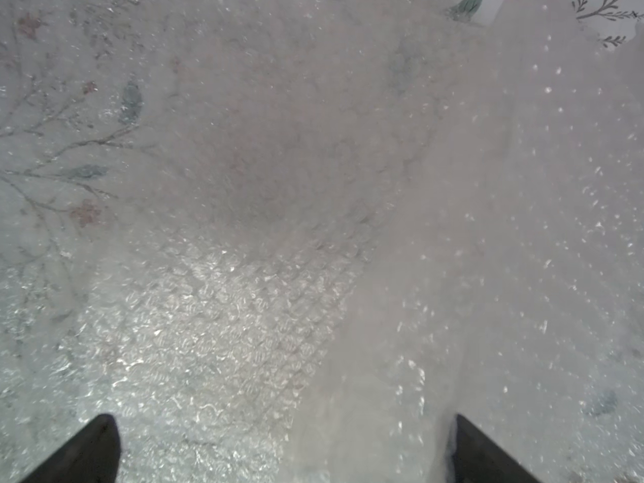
What's the left-right separation from the fingertips to the bubble wrap located at x=143, y=217? The side offset from the fingertips to the bubble wrap located at x=143, y=217 works out to 8.0 centimeters to the left.
Estimate how much forward motion is left before the fingertips come level with the bubble wrap located at x=143, y=217. The axial distance from the jaws to the bubble wrap located at x=143, y=217 is 11.7 centimeters.
